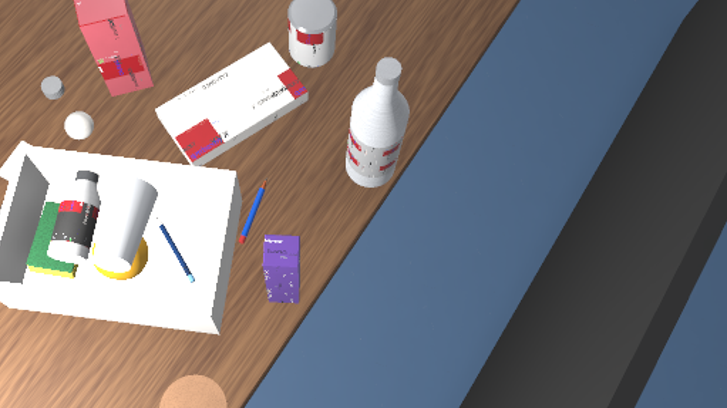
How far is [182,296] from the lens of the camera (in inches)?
46.18

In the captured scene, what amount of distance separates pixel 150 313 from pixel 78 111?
353mm

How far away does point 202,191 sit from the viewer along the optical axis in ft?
3.86

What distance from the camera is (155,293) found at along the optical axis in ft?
3.84

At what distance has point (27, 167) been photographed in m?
1.12

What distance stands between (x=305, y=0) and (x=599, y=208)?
72.2 centimetres

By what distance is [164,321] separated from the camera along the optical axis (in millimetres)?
1120

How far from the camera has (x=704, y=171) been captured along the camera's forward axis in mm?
921

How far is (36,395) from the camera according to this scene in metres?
1.12

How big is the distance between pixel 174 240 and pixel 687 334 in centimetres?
131.7

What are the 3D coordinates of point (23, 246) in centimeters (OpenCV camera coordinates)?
(-47.9, 6.0, 114.6)

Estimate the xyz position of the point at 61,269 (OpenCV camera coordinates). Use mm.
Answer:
(-404, 87, 1093)

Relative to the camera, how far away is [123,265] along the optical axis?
106.7cm

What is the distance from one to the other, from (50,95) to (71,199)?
26.0 centimetres
